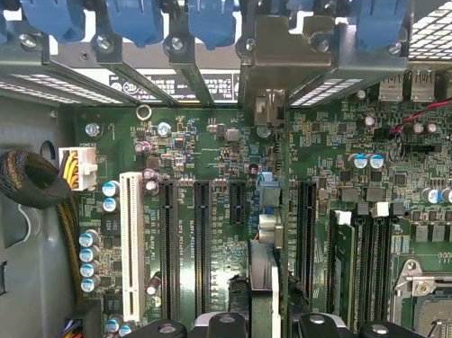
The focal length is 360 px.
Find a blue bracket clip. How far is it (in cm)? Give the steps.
Location: (209, 4)
Opposite edges: (188, 16), (233, 16)
Apparent size = 233 − 188 = 45 px
Physical size ≈ 1.1 cm
Distance from the camera = focal length × physical size ÷ apparent size = 360 × 1.1 ÷ 45 = 8.8 cm
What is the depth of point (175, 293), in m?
0.215
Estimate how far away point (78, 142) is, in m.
0.207
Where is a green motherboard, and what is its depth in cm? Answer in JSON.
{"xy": [218, 256], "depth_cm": 21.5}
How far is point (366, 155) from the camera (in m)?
0.210
